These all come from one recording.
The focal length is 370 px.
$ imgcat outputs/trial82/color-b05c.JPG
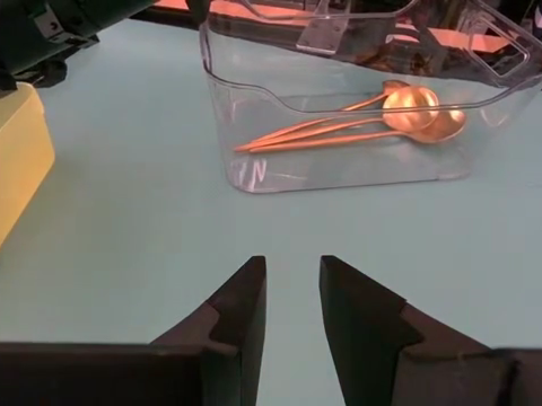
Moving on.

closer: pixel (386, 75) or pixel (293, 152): pixel (293, 152)
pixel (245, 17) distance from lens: 458 mm
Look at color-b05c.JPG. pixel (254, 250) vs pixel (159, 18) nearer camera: pixel (254, 250)
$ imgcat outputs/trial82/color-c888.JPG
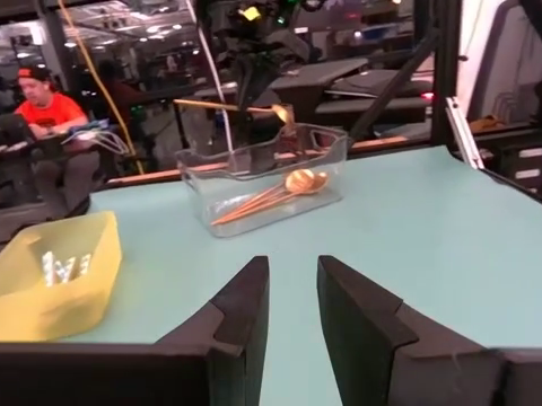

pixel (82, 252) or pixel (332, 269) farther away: pixel (82, 252)
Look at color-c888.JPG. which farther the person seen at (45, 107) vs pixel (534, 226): the person seen at (45, 107)
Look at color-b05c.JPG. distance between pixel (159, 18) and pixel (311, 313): 474 mm
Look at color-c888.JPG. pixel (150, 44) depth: 3162 mm
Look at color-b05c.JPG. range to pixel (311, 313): 234 mm
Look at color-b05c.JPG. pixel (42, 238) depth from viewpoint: 266 mm
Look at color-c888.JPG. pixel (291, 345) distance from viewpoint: 322 mm
